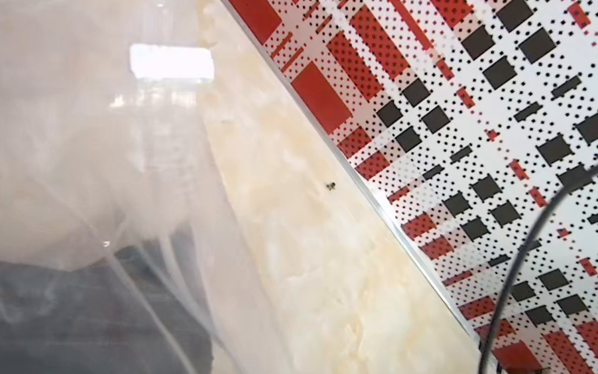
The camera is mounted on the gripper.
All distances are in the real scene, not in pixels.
**Determine the distance from the point at (356, 245) to the point at (470, 123).**
About 156mm.

**Estimate how far from the lens the point at (309, 299) is.**
About 298mm.

**Could you estimate how far the point at (585, 187) is from the camera?**
About 382mm.

**For this image, determine the depth of the point at (469, 26).**
About 374mm.

**How much further from the camera does the point at (356, 245) appear to be than the point at (374, 372)?**
About 49mm.

